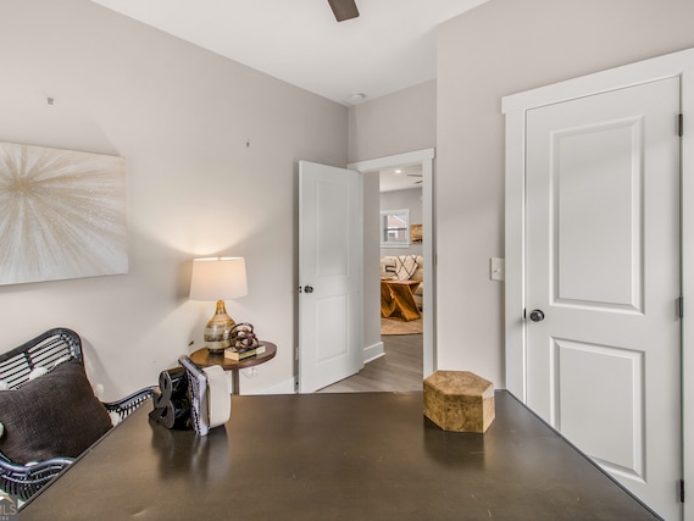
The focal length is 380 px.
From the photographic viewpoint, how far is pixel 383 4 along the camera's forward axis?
86.9 inches

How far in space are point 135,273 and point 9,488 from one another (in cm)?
126

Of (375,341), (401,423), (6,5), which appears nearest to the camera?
(401,423)

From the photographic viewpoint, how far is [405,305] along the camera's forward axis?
6.37m

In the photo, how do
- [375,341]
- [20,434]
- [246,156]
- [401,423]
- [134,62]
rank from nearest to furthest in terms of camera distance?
[401,423], [20,434], [134,62], [246,156], [375,341]

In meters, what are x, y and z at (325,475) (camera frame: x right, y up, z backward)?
(-0.04, -0.42, -0.74)

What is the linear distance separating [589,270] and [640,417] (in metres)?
0.69

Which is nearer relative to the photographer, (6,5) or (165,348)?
(6,5)

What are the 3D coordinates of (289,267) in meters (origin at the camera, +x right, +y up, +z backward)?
(-0.51, -0.07, -3.32)

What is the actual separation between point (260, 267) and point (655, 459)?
2.60 m

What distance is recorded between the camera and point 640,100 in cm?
174

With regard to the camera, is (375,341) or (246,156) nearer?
(246,156)

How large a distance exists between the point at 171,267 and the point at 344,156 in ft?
6.84

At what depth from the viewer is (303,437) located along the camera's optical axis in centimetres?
88

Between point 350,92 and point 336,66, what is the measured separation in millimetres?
507

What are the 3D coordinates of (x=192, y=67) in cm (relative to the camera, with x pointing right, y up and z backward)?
(-107, 133, -257)

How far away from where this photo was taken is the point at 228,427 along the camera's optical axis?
36.6 inches

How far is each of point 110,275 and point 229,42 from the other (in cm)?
175

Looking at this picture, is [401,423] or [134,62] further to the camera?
[134,62]

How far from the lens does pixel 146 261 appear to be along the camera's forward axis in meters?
2.35

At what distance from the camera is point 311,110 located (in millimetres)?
3458

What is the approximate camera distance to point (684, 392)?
5.42 ft

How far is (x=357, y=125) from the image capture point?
150 inches
